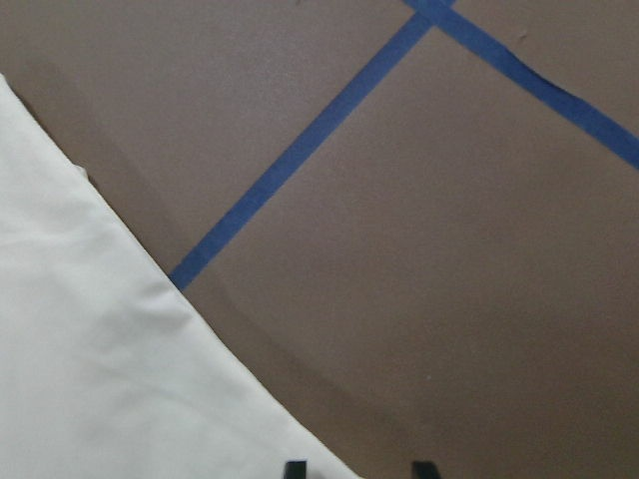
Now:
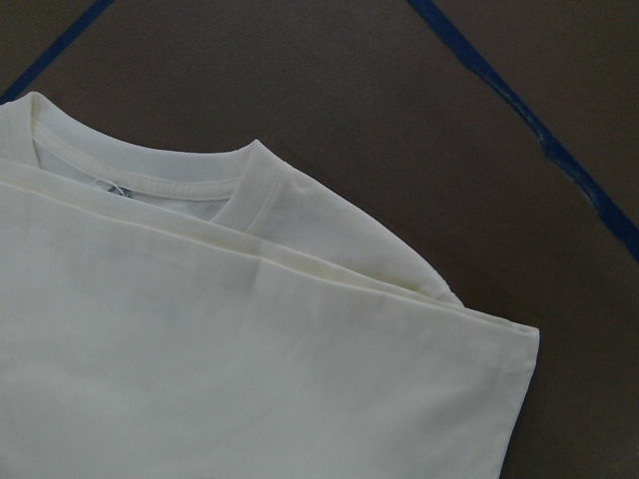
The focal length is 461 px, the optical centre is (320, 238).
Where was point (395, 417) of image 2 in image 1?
out of view
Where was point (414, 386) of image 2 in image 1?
out of view
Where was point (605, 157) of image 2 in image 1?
out of view
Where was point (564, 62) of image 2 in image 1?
out of view
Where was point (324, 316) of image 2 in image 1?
out of view
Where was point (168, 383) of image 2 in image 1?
out of view
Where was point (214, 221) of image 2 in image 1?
out of view
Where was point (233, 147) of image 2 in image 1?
out of view
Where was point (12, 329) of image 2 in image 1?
out of view
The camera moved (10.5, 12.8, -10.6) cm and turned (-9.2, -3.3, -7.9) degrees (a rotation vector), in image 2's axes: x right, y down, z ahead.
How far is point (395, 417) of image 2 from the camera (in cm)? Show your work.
In image 1: out of view, so can't triangulate
Depth by eye ≈ 26.0 cm
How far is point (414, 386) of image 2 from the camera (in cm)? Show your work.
In image 1: out of view, so can't triangulate
Depth by eye ≈ 25.9 cm
